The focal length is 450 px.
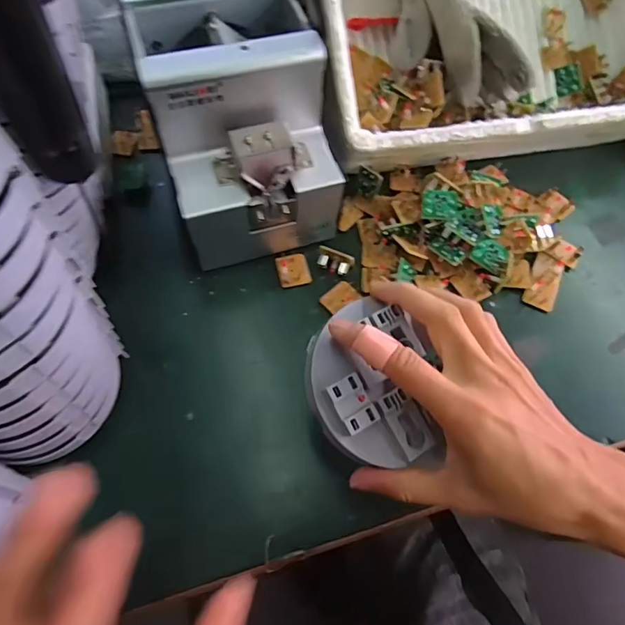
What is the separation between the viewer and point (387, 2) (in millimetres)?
409

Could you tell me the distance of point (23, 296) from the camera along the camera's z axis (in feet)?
0.71

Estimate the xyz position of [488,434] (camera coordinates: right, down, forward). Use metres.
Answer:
(0.087, 0.061, 0.221)

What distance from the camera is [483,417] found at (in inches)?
8.73

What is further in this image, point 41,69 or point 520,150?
point 520,150

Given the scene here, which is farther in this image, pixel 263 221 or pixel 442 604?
pixel 442 604

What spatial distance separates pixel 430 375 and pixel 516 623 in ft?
1.05

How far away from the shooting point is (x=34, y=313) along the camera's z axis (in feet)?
0.74

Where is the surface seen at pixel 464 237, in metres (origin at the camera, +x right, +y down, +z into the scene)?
(0.128, -0.063, 0.374)

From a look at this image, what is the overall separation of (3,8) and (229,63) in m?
0.14

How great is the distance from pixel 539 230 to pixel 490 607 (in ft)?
1.13

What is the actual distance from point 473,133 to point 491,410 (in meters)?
0.26

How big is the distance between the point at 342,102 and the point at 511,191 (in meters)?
0.18

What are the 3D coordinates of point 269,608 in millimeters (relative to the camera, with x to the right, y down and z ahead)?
(-41, 289, 439)

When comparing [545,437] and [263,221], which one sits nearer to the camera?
[545,437]

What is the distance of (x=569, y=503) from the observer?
0.726 ft

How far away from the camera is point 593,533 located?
0.22m

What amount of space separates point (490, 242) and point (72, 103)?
317mm

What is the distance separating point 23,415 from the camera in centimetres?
24.9

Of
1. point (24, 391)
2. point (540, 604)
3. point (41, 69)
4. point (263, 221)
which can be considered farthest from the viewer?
point (540, 604)

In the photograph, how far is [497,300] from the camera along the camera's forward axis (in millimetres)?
383

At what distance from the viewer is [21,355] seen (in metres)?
0.23

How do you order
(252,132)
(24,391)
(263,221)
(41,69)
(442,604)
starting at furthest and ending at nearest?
(442,604), (263,221), (252,132), (24,391), (41,69)
